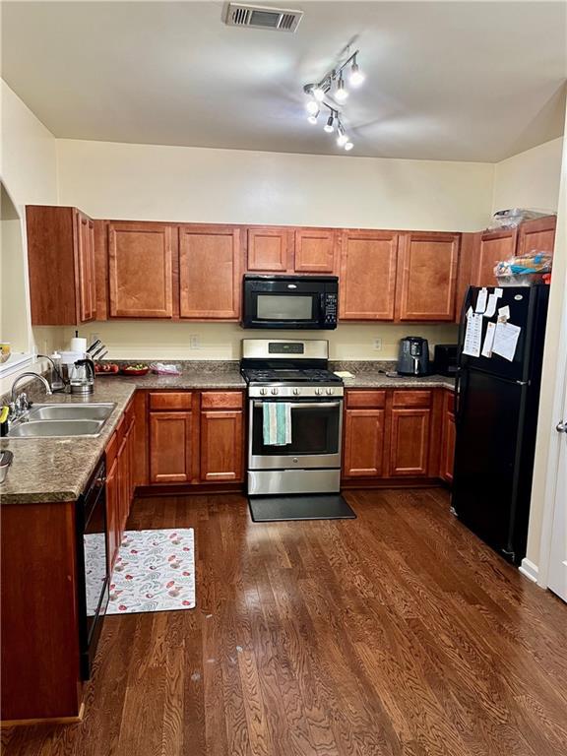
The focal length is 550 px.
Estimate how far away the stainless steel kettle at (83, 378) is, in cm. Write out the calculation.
Edge pixels: (82, 358), (82, 394)
Physical size ~ 23.2 cm
Size in the image = 394 - 358 = 36 px
Depth = focal length * physical size / size in the image = 550 * 23.2 / 36 = 354.4 cm
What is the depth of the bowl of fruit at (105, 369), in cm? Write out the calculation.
Edge pixels: (94, 368), (119, 368)
Physical size ~ 19.5 cm
Size in the image = 119 - 94 = 25 px
Depth = focal length * physical size / size in the image = 550 * 19.5 / 25 = 429.0 cm
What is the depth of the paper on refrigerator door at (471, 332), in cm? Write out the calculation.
Edge pixels: (471, 308), (465, 355)
Physical size ~ 30.6 cm
Size in the image = sqrt((471 - 465)**2 + (355 - 308)**2) = 47 px
Depth = focal length * physical size / size in the image = 550 * 30.6 / 47 = 358.1 cm
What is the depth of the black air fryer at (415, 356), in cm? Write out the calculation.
Edge pixels: (413, 336), (413, 377)
Physical size ~ 34.0 cm
Size in the image = 377 - 336 = 41 px
Depth = focal length * physical size / size in the image = 550 * 34.0 / 41 = 456.1 cm
